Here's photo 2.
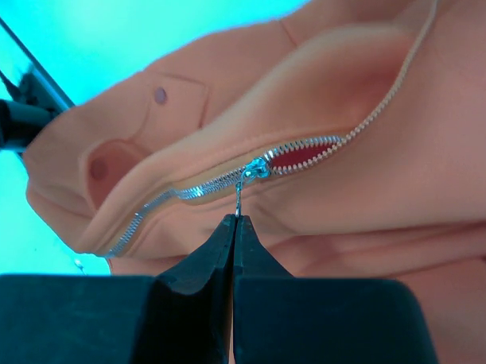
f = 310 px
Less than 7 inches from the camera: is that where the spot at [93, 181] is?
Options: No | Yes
No
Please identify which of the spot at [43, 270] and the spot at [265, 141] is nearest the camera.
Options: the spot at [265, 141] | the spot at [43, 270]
the spot at [265, 141]
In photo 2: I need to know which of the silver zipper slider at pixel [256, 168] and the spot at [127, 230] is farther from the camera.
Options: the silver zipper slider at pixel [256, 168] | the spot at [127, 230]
the spot at [127, 230]
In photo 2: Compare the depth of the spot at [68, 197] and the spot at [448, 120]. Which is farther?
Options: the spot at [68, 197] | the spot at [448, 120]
the spot at [68, 197]
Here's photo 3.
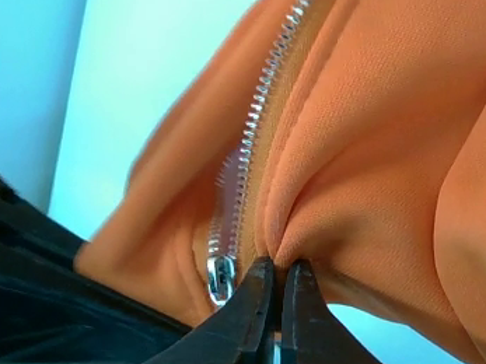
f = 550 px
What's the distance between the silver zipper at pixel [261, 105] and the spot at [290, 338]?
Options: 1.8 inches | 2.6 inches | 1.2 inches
2.6 inches
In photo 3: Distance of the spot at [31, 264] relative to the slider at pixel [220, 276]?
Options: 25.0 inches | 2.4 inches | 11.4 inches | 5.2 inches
2.4 inches
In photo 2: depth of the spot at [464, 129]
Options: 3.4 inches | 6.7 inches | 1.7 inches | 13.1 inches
6.7 inches
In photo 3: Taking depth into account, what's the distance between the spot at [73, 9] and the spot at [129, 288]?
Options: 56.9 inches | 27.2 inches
27.2 inches
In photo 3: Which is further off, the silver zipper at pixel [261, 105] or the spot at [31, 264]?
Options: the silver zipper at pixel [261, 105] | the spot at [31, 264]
the spot at [31, 264]
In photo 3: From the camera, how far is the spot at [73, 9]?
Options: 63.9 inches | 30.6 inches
30.6 inches
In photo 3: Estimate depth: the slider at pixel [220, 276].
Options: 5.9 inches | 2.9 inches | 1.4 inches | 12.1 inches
5.9 inches
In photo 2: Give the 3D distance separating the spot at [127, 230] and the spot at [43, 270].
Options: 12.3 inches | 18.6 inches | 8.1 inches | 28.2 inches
12.3 inches
